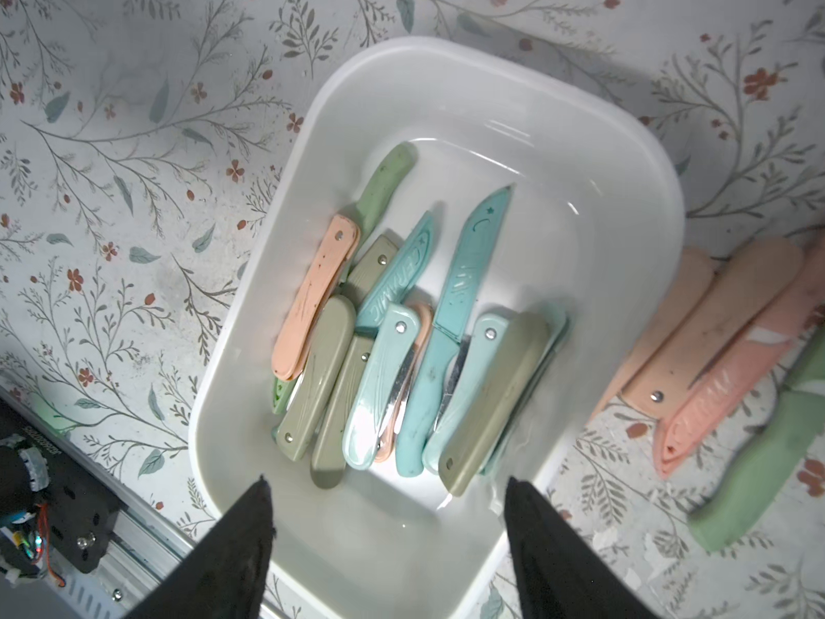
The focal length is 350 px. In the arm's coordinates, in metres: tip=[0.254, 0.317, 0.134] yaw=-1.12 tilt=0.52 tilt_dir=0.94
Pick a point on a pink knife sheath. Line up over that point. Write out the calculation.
Pink knife sheath: pixel (340, 241)
Where the gripper would land: (448, 393)
Error right in the image ≈ -0.062 m
Error up in the image ≈ 0.083 m
Image right, in the arm's axes = (cos(yaw), sin(yaw)) = (cos(-1.12), sin(-1.12)) = (0.436, -0.900)
Image up, in the arm's axes = (-sin(yaw), cos(yaw)) = (0.900, 0.436)
Move = error right × image right + error up × image up = -0.062 × (0.436, -0.900) + 0.083 × (0.900, 0.436) = (0.048, 0.092) m
Target = tip + move = (0.254, 0.317) + (0.048, 0.092) = (0.302, 0.409) m
Length of the move = √(0.048² + 0.092²) = 0.104 m
Lined up before moving (within 0.02 m)? 0.104 ≥ 0.02, so no
